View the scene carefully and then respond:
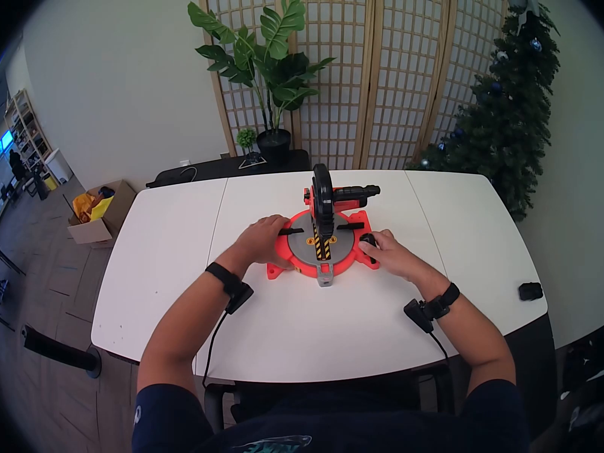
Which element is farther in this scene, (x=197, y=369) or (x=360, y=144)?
(x=360, y=144)

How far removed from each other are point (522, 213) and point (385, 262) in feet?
3.86

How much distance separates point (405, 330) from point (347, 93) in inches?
43.67

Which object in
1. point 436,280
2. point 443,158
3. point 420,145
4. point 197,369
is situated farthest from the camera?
point 420,145

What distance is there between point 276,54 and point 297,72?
201mm

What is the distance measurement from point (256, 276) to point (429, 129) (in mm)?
1318

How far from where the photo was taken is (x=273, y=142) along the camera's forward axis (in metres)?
1.14

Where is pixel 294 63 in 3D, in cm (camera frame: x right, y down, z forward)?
(-4.6, -77.9, 90.8)

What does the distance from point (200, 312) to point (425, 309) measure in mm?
381

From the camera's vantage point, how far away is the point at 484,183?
65.5 cm

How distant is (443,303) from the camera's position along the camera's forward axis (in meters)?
0.32

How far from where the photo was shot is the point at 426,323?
1.163ft

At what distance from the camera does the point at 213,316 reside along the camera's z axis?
1.126 ft

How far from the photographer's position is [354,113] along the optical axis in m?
1.14

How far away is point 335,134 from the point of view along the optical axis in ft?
4.10

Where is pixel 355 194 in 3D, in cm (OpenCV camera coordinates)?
(8.6, -5.2, 36.4)

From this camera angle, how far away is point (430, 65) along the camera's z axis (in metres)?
0.87

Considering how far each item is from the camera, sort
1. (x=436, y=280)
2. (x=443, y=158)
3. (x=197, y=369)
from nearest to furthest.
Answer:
(x=436, y=280)
(x=197, y=369)
(x=443, y=158)

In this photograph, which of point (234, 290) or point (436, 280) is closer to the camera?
point (436, 280)

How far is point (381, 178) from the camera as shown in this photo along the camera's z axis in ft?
2.28

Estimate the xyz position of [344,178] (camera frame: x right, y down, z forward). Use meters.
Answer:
(0.130, -0.149, 0.694)

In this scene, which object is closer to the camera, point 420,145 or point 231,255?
point 231,255

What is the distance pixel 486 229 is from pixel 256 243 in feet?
2.16
